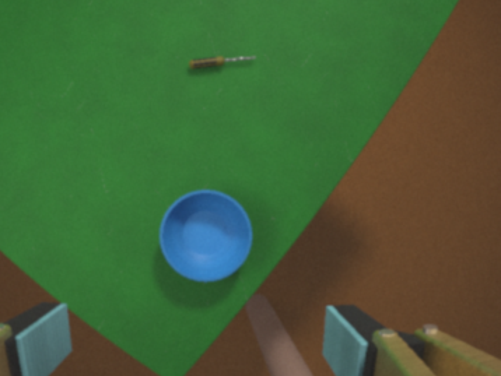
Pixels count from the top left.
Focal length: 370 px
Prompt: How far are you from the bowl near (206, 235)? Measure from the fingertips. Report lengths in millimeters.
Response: 312

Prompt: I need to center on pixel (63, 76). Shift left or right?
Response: left

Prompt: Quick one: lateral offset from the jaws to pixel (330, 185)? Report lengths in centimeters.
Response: right 15

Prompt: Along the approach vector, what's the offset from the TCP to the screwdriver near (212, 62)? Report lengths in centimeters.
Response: 30

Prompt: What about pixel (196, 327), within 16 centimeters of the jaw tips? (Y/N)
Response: N

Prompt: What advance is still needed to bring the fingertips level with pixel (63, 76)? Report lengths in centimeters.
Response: 31

